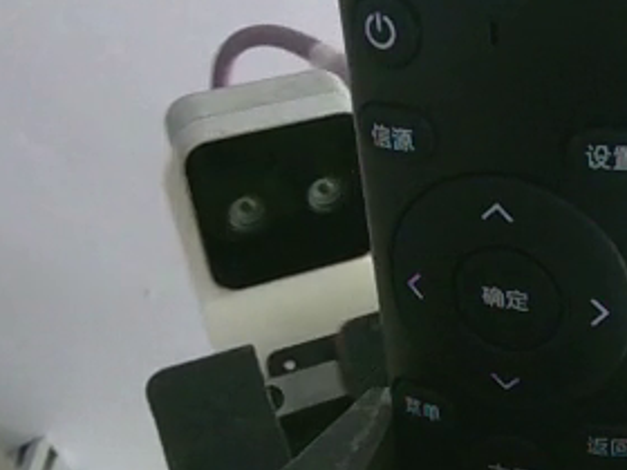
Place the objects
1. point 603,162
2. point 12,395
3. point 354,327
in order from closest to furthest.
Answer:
point 603,162
point 354,327
point 12,395

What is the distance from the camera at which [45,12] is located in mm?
661

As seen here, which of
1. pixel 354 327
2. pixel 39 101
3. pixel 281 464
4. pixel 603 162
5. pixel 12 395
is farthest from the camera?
pixel 12 395

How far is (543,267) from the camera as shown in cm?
10.0

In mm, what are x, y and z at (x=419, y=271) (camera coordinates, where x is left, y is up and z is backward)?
(-12, -4, -107)

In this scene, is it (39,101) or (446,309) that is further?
(39,101)

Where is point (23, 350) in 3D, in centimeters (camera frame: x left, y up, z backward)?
(19.7, -8.3, -74.5)

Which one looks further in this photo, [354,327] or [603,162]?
[354,327]

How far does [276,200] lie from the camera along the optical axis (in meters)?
0.23

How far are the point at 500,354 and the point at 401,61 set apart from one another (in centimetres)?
3.3

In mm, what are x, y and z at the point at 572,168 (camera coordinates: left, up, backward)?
(-26, 7, -95)

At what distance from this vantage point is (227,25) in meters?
0.67

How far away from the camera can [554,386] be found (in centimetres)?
10.4

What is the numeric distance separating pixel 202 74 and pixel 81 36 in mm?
75

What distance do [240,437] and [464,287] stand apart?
103mm

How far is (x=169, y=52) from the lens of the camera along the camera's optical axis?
675 millimetres

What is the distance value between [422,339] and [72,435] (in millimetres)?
710

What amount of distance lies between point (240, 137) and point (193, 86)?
47.1 centimetres

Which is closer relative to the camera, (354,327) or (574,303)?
(574,303)

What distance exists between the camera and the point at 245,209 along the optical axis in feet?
0.75

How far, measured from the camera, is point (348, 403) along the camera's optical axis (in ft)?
0.73

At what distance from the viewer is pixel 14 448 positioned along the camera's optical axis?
0.78 m

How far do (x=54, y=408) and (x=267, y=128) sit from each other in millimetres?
593
